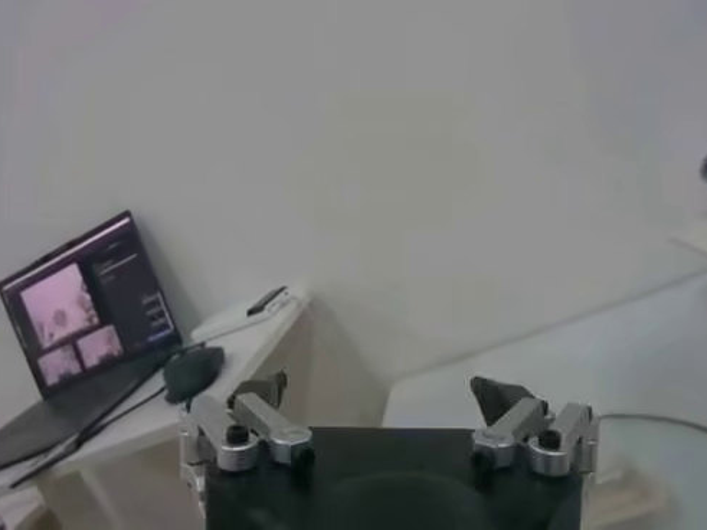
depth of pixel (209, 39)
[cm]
71.5 cm

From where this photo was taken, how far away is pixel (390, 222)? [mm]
731 mm

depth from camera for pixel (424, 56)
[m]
0.654 m

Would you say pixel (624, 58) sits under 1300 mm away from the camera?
yes

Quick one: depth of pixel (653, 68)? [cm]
59.6 cm

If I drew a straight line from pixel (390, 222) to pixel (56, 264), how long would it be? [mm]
626 mm

